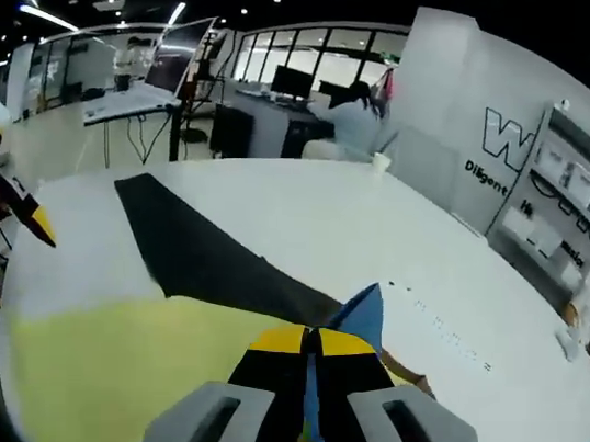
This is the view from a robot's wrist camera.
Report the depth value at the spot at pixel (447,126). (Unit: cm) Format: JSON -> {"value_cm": 184.4}
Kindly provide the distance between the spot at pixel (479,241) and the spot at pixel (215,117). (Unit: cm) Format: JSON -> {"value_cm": 282.2}
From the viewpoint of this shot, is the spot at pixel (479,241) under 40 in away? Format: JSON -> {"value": true}
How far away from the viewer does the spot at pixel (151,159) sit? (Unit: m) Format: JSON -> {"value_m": 2.151}
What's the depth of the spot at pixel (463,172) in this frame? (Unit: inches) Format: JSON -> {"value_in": 74.2}
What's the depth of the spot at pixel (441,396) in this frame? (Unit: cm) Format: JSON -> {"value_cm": 17.6}
